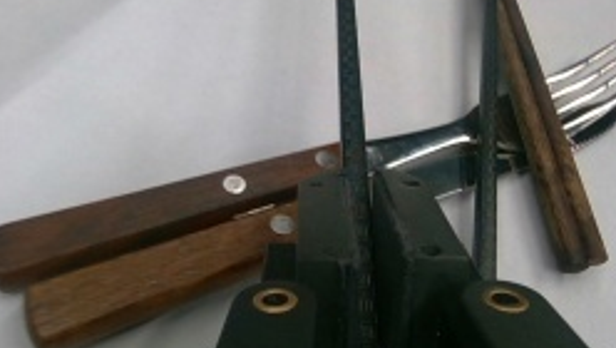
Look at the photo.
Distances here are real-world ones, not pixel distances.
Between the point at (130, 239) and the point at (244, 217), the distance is 0.029 meters.
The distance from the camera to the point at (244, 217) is 0.137 meters.
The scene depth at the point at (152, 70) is 0.177 meters.
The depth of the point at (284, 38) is 0.193 meters.
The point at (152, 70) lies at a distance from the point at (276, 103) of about 0.042 meters.
